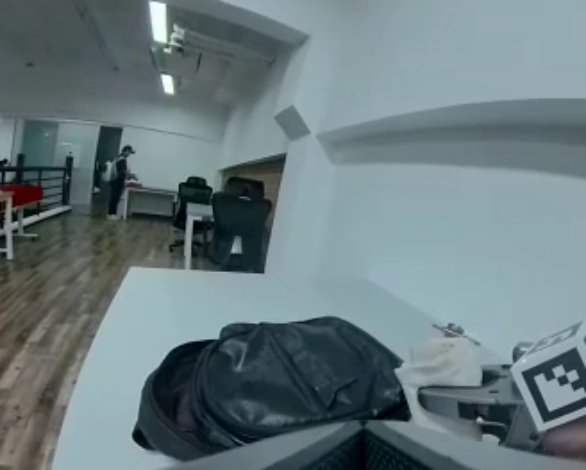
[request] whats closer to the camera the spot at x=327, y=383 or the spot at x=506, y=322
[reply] the spot at x=327, y=383
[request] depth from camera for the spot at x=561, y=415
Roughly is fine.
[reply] 0.11 metres
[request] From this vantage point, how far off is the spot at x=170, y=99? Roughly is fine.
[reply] 5.53 metres
